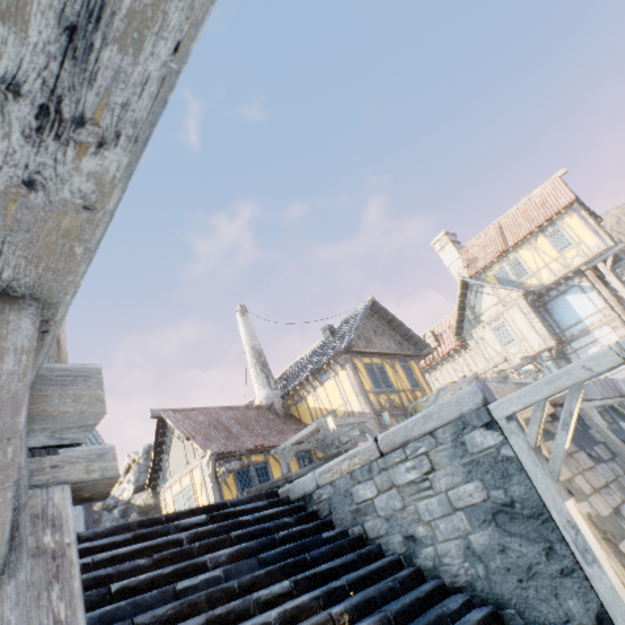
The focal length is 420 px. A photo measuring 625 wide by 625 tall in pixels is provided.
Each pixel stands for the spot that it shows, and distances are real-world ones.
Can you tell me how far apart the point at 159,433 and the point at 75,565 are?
17.2 m

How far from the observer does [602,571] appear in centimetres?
412

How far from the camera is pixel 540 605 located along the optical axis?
14.6ft

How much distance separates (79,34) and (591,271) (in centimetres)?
2716

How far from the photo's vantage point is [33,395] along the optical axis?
128 centimetres

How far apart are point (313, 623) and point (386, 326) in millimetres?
19306

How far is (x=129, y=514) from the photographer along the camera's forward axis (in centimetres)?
2095

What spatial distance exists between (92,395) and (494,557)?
16.5ft

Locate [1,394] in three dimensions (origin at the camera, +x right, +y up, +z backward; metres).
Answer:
(-0.71, -0.19, -0.91)

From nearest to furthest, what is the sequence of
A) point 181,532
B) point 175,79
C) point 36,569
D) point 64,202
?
point 175,79
point 64,202
point 36,569
point 181,532

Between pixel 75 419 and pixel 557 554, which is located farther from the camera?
pixel 557 554

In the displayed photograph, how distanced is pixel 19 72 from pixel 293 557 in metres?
6.03

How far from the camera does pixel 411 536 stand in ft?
18.2

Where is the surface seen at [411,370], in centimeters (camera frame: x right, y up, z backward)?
(510, -309, -2232)

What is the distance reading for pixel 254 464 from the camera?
54.0 ft

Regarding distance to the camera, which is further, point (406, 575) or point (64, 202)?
point (406, 575)

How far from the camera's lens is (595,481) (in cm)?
582

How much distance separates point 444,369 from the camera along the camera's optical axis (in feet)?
95.2

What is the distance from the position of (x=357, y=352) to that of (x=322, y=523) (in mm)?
13679

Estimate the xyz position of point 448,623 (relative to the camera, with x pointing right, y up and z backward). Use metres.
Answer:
(1.42, -3.29, -4.51)

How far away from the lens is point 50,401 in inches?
51.4

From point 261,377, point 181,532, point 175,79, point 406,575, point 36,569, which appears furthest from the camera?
point 261,377

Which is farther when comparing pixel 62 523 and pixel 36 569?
pixel 62 523
